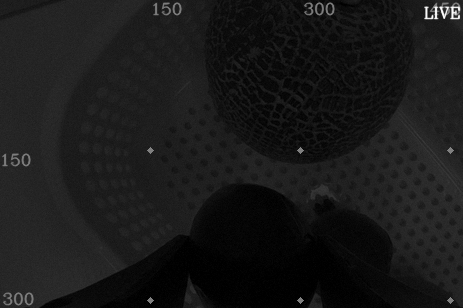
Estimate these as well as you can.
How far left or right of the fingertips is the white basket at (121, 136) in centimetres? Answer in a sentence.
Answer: The lateral shift required before the jaws line up with the white basket at (121, 136) is 10cm to the left.
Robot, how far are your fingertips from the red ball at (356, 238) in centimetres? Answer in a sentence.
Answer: The red ball at (356, 238) lies roughly 9cm from the fingertips.
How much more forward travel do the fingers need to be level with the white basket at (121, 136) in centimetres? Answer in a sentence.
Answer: The remaining forward travel before the fingers are even with the white basket at (121, 136) is 10cm.
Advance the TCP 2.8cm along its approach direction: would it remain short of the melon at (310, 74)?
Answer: Yes.
